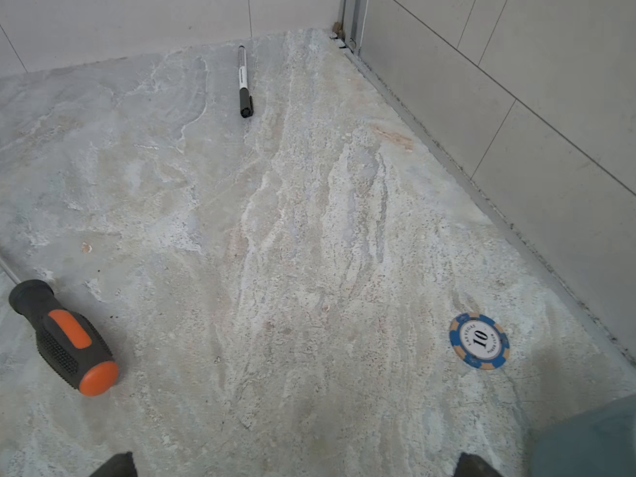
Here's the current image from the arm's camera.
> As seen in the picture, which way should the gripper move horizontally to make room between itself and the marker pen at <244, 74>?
Right.
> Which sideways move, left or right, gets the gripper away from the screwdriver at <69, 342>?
Right.
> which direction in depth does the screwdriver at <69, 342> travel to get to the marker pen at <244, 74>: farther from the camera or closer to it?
Farther.
